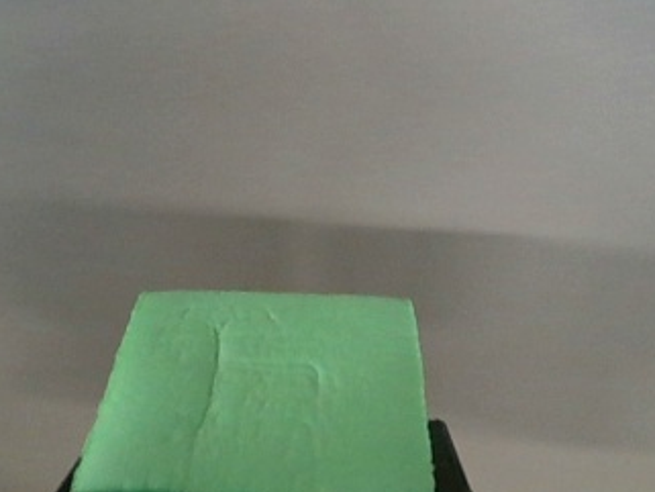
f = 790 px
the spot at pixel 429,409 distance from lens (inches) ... 10
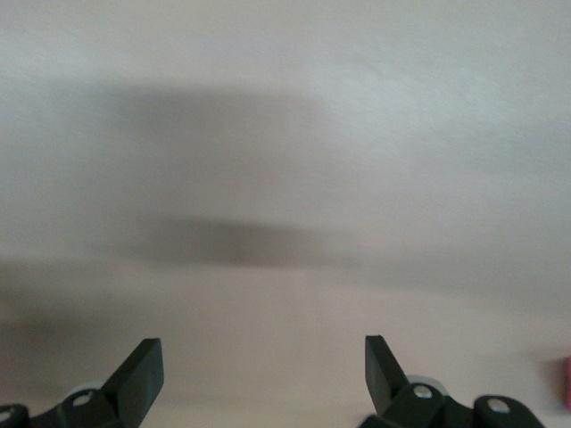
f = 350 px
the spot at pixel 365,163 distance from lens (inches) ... 10
